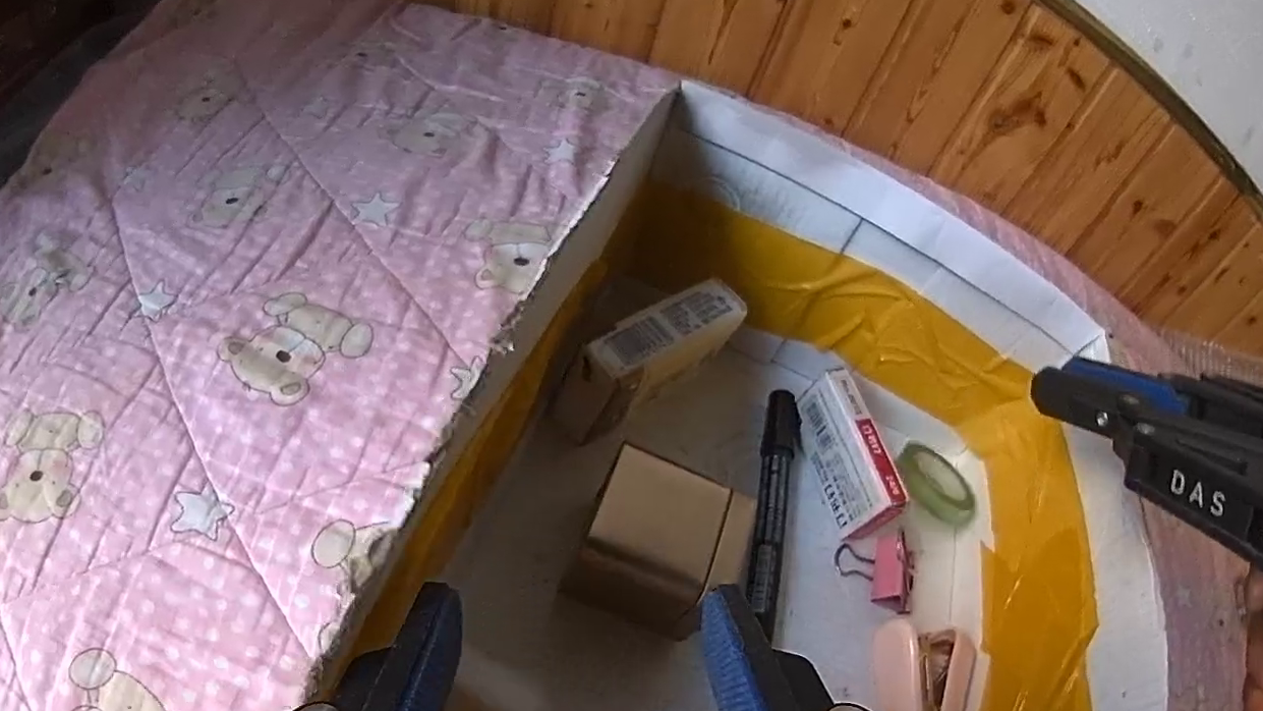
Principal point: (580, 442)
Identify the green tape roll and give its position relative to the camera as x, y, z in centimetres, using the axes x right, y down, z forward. (18.9, 2.5, 28.9)
